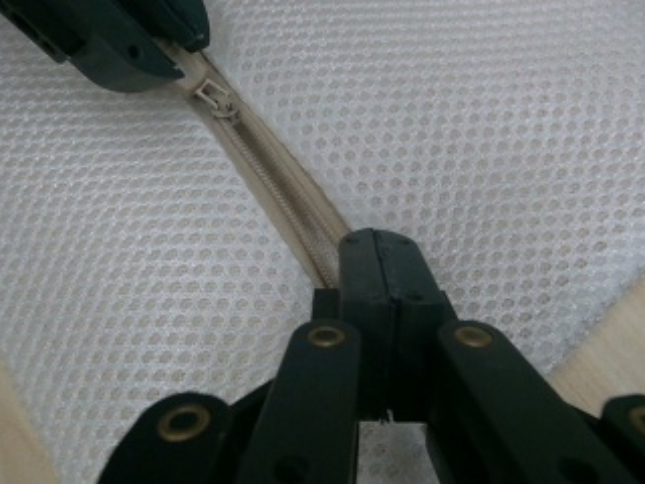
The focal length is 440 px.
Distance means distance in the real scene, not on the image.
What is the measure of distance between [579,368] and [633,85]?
0.082 m

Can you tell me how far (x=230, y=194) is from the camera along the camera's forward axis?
123 mm

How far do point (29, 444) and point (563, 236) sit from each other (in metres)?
0.148

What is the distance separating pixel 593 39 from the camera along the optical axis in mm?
127

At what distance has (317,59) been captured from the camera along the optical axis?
13.1 cm

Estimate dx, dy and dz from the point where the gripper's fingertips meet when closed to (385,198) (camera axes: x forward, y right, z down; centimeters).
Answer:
(0.8, 0.5, -1.8)

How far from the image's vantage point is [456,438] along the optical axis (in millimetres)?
63

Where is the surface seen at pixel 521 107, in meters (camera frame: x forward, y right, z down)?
(0.123, 0.057, -0.038)

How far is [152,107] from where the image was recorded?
131mm

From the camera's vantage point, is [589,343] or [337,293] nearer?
[337,293]

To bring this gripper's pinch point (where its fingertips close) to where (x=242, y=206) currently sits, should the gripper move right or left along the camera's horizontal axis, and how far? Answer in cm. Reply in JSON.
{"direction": "left", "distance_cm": 3.4}

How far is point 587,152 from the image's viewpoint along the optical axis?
119 millimetres

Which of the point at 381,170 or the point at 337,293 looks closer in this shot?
the point at 337,293

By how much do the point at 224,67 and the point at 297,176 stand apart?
0.139 ft

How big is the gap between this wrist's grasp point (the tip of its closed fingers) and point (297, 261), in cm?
1.9

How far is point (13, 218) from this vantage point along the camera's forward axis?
126mm

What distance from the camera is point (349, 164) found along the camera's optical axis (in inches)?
4.83

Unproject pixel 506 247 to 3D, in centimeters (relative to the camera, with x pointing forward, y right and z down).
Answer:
(11.4, 4.9, 0.1)

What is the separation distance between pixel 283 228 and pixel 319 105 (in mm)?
38

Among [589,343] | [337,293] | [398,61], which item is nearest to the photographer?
[337,293]

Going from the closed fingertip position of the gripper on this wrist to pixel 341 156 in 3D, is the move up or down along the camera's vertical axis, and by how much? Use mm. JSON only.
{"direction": "up", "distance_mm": 31}

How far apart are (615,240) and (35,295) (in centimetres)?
15.7

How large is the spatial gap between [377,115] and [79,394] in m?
0.109

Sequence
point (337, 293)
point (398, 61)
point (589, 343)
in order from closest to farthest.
point (337, 293) < point (589, 343) < point (398, 61)

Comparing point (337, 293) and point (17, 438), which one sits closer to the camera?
point (337, 293)

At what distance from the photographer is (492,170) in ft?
0.392

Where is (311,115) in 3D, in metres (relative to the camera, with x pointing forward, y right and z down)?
(0.127, -0.003, -0.036)
